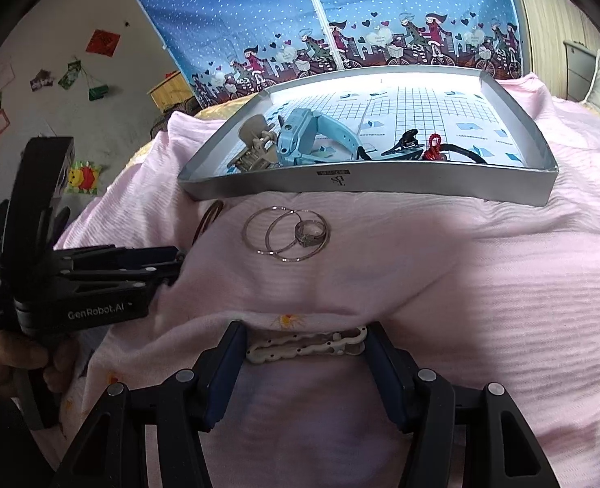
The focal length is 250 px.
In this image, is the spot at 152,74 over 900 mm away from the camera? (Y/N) Y
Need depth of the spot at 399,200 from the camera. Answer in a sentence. From the viewpoint of this photo, the spot at 399,200 is 15.3 cm away.
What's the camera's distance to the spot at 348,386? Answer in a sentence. The spot at 348,386 lies at roughly 8.8 cm from the camera.
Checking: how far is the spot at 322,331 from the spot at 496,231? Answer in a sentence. The direct distance between the spot at 322,331 and the spot at 496,231 works out to 11.1 cm.
